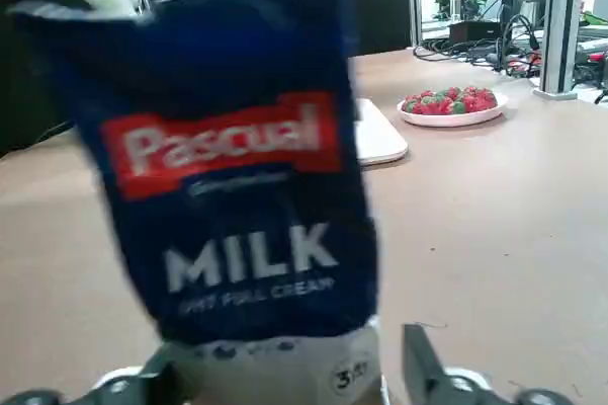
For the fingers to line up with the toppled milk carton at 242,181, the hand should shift 1.0 centimetres to the left.
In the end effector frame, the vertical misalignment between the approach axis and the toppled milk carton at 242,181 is 6.5 centimetres up.
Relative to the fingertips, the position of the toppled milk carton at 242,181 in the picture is higher.
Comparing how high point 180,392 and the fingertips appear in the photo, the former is lower.
